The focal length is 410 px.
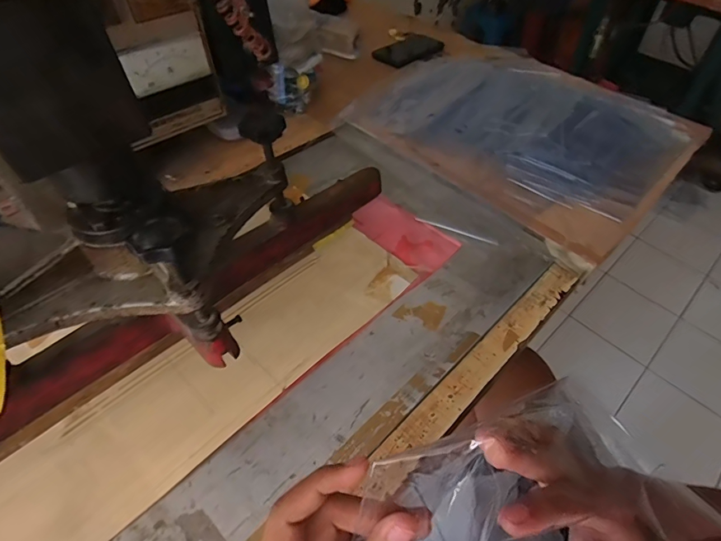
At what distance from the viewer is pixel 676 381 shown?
134.4 cm

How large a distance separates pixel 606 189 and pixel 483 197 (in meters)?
0.181

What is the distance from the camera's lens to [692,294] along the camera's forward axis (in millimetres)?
1633

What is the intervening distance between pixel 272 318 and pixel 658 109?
775 millimetres

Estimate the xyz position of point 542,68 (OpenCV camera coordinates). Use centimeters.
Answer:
(38.2, -42.2, 82.9)

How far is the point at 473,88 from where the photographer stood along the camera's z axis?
75.9cm

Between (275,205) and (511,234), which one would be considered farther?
(511,234)

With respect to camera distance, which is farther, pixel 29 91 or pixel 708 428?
pixel 708 428

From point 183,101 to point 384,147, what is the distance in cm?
28.3

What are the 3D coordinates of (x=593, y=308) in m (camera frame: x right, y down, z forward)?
(0.923, 0.149, 1.550)

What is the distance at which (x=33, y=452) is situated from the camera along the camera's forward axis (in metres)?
0.374

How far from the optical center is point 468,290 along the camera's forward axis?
465 mm

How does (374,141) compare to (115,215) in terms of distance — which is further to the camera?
(374,141)

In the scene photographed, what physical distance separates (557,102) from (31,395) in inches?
31.88

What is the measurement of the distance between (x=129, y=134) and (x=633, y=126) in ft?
2.519

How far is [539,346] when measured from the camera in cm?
149.1

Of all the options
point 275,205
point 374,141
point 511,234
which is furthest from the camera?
point 374,141

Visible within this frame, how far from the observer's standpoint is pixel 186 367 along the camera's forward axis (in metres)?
0.415

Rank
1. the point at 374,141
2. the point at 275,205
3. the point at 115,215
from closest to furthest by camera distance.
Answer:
the point at 115,215 → the point at 275,205 → the point at 374,141

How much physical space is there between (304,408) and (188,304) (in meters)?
0.152

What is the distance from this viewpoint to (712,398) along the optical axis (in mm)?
1290

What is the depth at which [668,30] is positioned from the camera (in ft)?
6.872

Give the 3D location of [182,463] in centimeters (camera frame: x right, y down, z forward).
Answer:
(-14.6, 16.0, 36.0)
